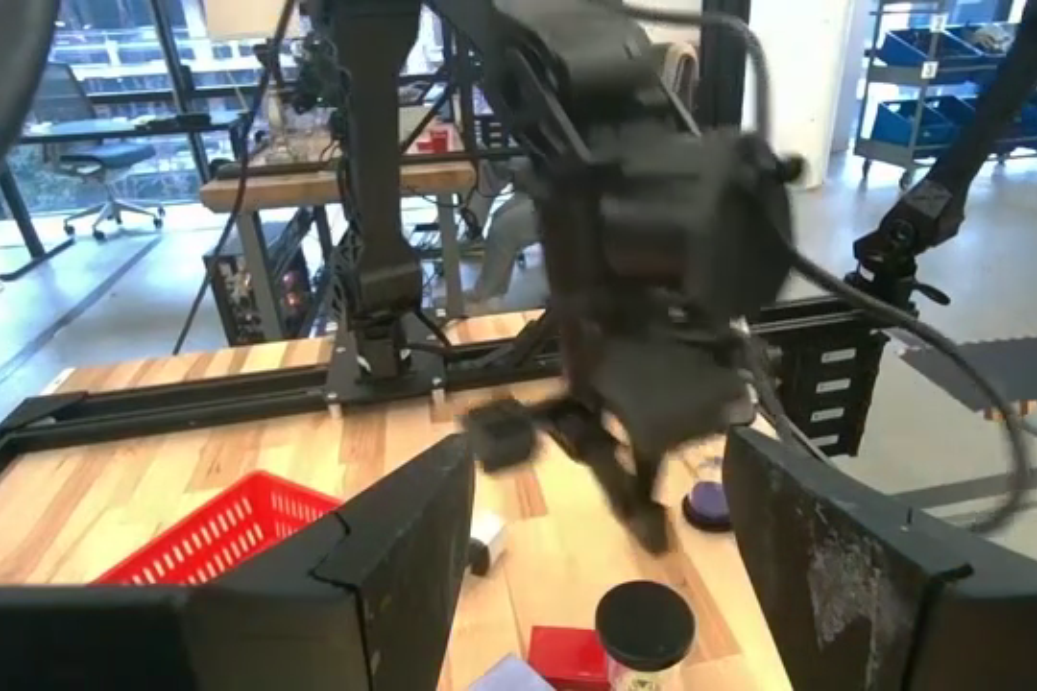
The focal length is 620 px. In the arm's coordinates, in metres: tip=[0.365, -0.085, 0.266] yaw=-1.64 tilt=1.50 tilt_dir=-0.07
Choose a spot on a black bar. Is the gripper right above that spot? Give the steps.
Black bar: pixel (498, 432)
Spot straight below the gripper: below the picture
Offset right in the picture ≈ -0.043 m
Offset up in the picture ≈ 0.187 m
Picture right, in the arm's axes = (cos(yaw), sin(yaw)) = (cos(-1.64), sin(-1.64)) = (-0.069, -0.998)
Picture up, in the arm's axes = (-sin(yaw), cos(yaw)) = (0.998, -0.069)
Move = offset right · picture right + offset up · picture up = -0.043 · (-0.069, -0.998) + 0.187 · (0.998, -0.069) = (0.190, 0.030) m
New position = tip + move = (0.365, -0.085) + (0.190, 0.030) = (0.555, -0.055) m
Length of the move = √(0.190² + 0.030²) = 0.192 m
Lined up (within 0.02 m)? 0.192 ≥ 0.02, so no
